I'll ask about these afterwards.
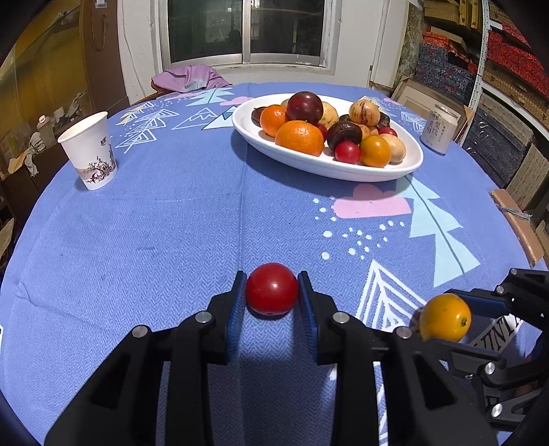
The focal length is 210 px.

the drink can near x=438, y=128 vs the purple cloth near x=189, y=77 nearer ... The drink can
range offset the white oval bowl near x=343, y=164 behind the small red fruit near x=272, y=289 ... 5 cm
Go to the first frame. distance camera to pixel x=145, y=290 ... 12 cm
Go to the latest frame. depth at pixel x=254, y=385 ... 9 cm
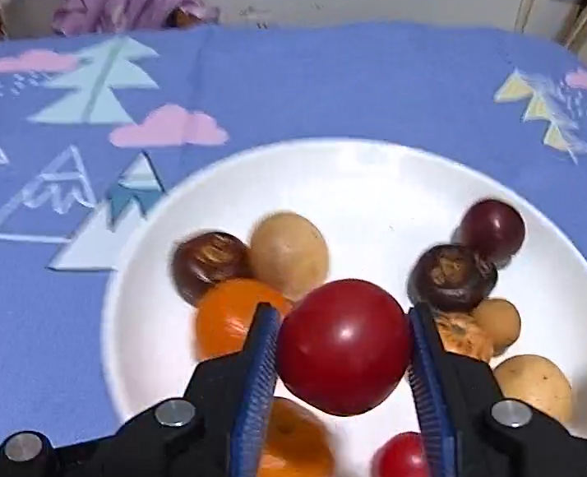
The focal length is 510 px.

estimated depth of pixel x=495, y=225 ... 27 cm
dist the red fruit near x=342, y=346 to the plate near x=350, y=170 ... 22 cm
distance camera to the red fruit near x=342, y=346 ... 11 cm
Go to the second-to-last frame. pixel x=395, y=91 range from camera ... 111 cm
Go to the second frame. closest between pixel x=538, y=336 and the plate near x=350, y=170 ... Pixel x=538, y=336
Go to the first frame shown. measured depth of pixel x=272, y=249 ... 15 cm
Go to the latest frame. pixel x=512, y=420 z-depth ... 7 cm
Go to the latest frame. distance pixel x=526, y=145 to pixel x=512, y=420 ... 38 cm
